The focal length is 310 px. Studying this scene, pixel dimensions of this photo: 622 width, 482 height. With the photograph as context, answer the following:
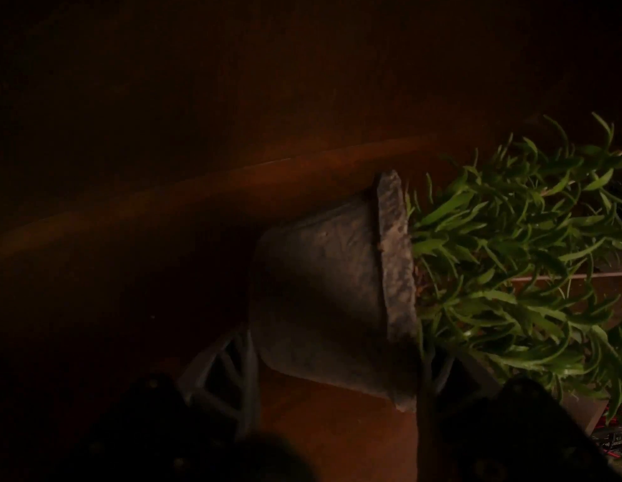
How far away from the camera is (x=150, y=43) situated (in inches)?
5.01

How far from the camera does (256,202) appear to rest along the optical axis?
209 millimetres

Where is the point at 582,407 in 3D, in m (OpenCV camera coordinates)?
(0.194, 0.120, 0.171)

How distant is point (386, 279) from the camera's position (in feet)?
0.292

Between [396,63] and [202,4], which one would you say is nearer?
[202,4]

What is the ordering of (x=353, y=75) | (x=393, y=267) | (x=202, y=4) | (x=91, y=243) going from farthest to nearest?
(x=353, y=75) > (x=91, y=243) > (x=202, y=4) > (x=393, y=267)

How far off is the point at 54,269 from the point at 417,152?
293 millimetres

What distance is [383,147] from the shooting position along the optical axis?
0.274 meters

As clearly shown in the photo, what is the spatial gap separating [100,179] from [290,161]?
12.8 cm

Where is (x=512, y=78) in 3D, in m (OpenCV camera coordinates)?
(0.218, -0.181, 0.293)

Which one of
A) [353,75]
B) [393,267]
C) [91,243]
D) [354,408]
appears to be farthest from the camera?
[353,75]

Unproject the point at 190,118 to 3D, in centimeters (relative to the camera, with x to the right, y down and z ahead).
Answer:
(-6.8, -6.8, 16.9)

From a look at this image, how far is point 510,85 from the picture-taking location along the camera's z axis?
30.5 cm

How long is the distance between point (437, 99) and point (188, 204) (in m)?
0.233

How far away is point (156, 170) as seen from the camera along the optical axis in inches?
7.26

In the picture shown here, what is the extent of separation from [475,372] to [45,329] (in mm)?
190

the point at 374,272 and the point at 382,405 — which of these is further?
the point at 382,405

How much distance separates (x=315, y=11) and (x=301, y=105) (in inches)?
2.33

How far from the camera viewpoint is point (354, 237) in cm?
9.6

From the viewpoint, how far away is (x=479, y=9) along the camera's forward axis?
0.635ft

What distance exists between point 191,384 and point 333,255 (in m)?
0.055

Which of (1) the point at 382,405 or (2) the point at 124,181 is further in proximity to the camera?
(2) the point at 124,181

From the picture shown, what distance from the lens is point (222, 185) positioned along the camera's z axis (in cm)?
21.1
